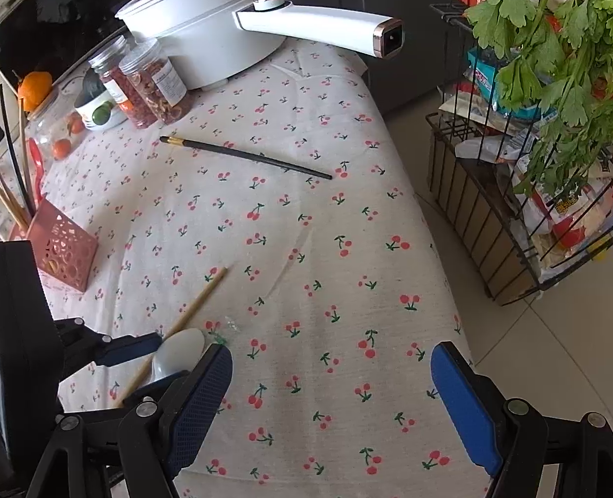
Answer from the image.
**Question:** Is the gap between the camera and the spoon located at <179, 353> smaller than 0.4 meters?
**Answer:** yes

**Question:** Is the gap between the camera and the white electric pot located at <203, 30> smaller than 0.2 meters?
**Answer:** no

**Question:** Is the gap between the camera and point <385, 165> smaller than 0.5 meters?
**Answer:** yes

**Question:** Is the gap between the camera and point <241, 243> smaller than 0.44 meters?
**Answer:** yes

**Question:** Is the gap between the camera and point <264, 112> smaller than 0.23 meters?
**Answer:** no

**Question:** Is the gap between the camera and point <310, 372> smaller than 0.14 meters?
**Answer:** no

